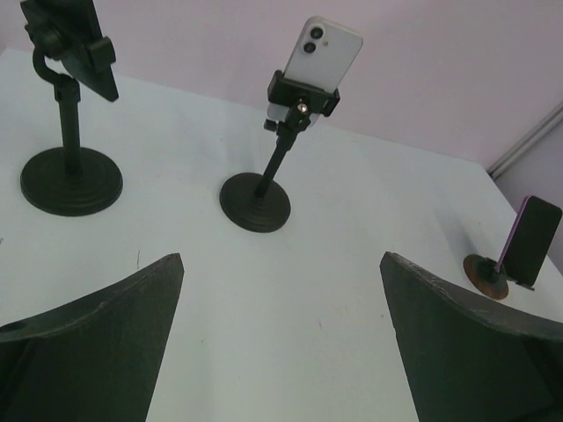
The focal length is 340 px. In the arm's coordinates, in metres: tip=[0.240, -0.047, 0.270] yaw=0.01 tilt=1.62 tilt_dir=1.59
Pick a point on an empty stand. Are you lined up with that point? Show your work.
Empty stand: at (70, 180)
Spot straight below the gripper: (188, 402)
Error right in the image ≈ -0.187 m
Error up in the image ≈ 0.227 m
Image right, in the arm's axes = (cos(yaw), sin(yaw)) = (cos(0.01), sin(0.01)) = (1.000, 0.010)
Image up, in the arm's axes = (-sin(yaw), cos(yaw)) = (-0.010, 1.000)
Move = error right × image right + error up × image up = -0.187 × (1.000, 0.010) + 0.227 × (-0.010, 1.000) = (-0.189, 0.225) m
Goal = tip + move = (0.240, -0.047) + (-0.189, 0.225) = (0.051, 0.178) m
Length of the move = √((-0.189)² + 0.225²) = 0.294 m
Lined up (within 0.02 m)? 0.294 ≥ 0.02, so no
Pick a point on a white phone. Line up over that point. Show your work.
White phone: at (324, 54)
Spot straight below the gripper: (188, 402)
Error right in the image ≈ 0.064 m
Error up in the image ≈ 0.314 m
Image right, in the arm's axes = (cos(yaw), sin(yaw)) = (cos(0.01), sin(0.01)) = (1.000, 0.010)
Image up, in the arm's axes = (-sin(yaw), cos(yaw)) = (-0.010, 1.000)
Move = error right × image right + error up × image up = 0.064 × (1.000, 0.010) + 0.314 × (-0.010, 1.000) = (0.061, 0.315) m
Goal = tip + move = (0.240, -0.047) + (0.061, 0.315) = (0.301, 0.268) m
Length of the move = √(0.061² + 0.315²) = 0.321 m
Already lined up (within 0.02 m)? 0.321 ≥ 0.02, so no
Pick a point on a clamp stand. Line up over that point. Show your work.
Clamp stand: at (256, 202)
Spot straight below the gripper: (188, 402)
Error right in the image ≈ 0.051 m
Error up in the image ≈ 0.270 m
Image right, in the arm's axes = (cos(yaw), sin(yaw)) = (cos(0.01), sin(0.01)) = (1.000, 0.010)
Image up, in the arm's axes = (-sin(yaw), cos(yaw)) = (-0.010, 1.000)
Move = error right × image right + error up × image up = 0.051 × (1.000, 0.010) + 0.270 × (-0.010, 1.000) = (0.048, 0.271) m
Goal = tip + move = (0.240, -0.047) + (0.048, 0.271) = (0.288, 0.224) m
Length of the move = √(0.048² + 0.271²) = 0.275 m
Already lined up (within 0.02 m)? 0.275 ≥ 0.02, so no
